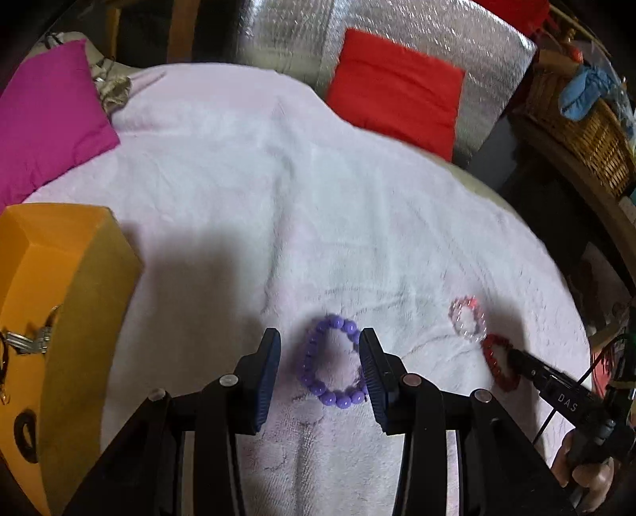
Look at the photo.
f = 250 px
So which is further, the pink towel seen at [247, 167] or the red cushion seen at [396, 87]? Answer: the red cushion
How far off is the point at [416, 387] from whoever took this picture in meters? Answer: around 0.073 m
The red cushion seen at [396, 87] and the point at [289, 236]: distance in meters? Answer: around 0.619 m
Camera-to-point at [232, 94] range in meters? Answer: around 0.335 m
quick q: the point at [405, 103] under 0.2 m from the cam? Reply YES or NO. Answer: NO
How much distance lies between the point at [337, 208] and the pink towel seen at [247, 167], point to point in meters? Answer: around 0.120 m
